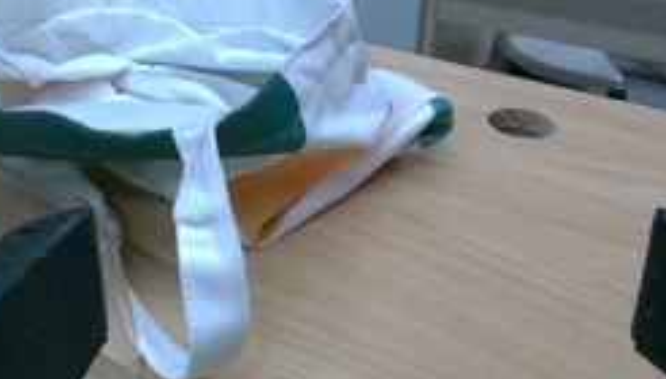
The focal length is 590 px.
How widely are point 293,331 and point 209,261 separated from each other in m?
0.086

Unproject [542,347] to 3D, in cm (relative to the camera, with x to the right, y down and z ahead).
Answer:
(10.1, 7.6, 28.6)

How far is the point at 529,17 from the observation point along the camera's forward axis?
1.436 meters

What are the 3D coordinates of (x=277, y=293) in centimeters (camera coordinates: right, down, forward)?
(-3.0, 5.5, 31.3)

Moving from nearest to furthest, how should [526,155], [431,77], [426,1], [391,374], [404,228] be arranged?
[391,374], [404,228], [526,155], [431,77], [426,1]

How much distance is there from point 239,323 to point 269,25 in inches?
10.78

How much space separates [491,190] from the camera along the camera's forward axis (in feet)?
1.327

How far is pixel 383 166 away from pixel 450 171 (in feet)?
0.158

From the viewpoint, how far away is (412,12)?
1541mm

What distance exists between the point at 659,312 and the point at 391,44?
1587mm

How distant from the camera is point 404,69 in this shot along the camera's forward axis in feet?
1.939

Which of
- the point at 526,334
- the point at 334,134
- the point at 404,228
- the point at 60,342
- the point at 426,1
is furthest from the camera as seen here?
the point at 426,1

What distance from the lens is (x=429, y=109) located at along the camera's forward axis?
1.301ft

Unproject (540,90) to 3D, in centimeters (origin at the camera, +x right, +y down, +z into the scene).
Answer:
(19.2, -9.2, 55.3)

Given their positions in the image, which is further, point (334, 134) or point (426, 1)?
point (426, 1)

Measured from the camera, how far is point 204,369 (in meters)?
0.230

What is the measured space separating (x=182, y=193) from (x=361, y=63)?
0.602 feet

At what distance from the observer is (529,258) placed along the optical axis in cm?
34.4

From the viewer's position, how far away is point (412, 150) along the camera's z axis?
45.0 cm

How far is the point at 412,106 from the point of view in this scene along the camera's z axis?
0.399m

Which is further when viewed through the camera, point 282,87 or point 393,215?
point 393,215

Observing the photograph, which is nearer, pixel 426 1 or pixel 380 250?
pixel 380 250

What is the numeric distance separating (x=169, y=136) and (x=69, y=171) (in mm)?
122
